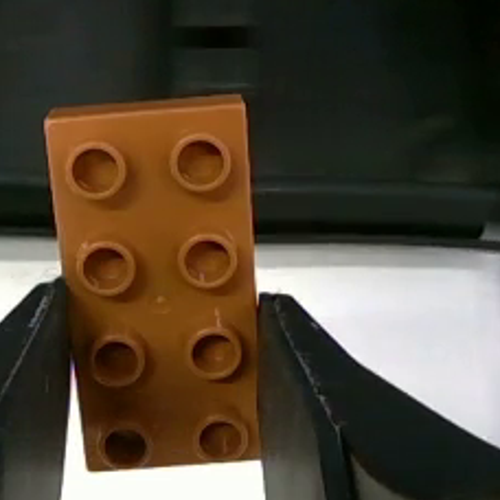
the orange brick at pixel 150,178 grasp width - 1.1 in
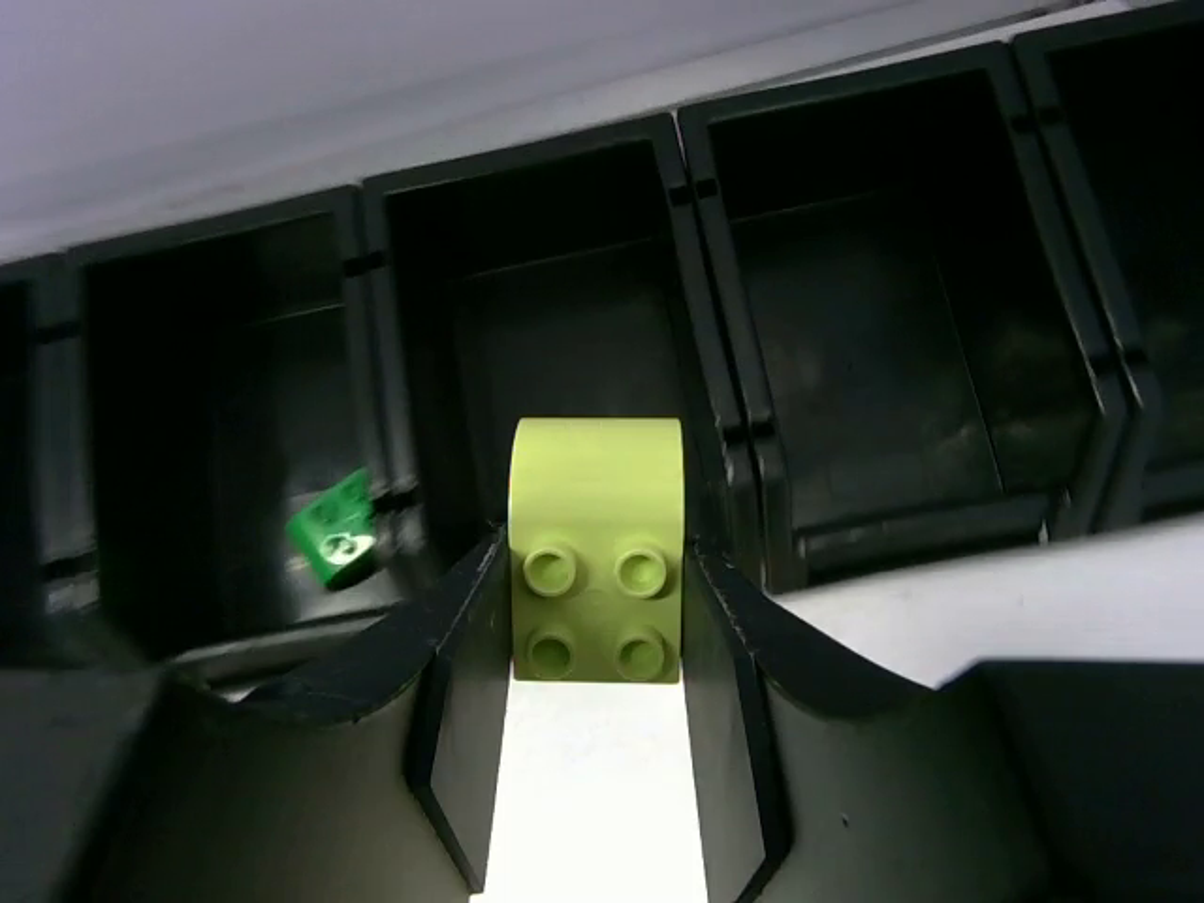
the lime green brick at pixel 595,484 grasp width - 1.2 in
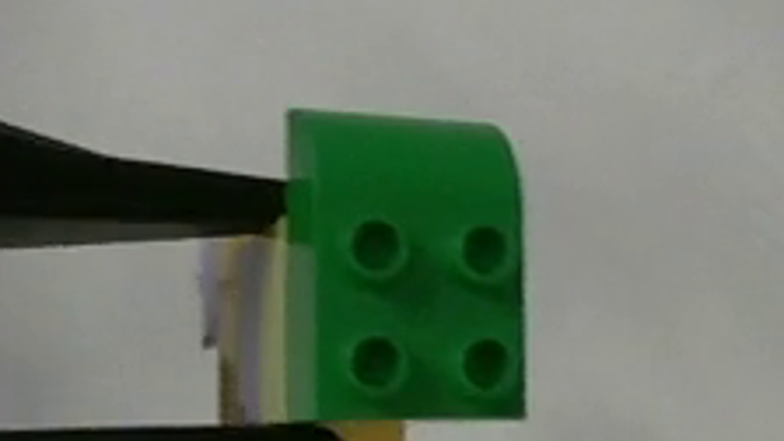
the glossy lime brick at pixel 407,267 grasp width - 1.3 in
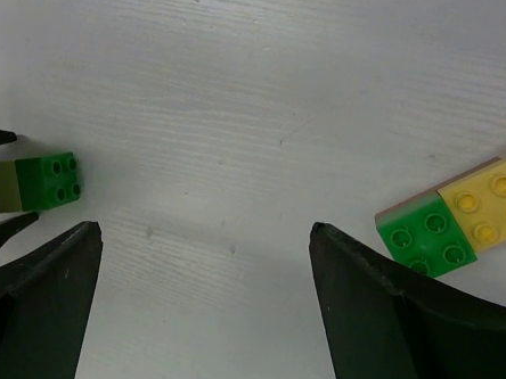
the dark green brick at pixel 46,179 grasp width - 1.4 in
